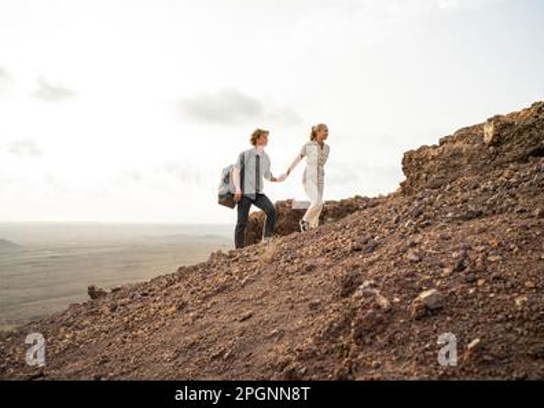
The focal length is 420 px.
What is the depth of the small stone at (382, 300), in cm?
365.8
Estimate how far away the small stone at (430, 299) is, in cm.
346.5
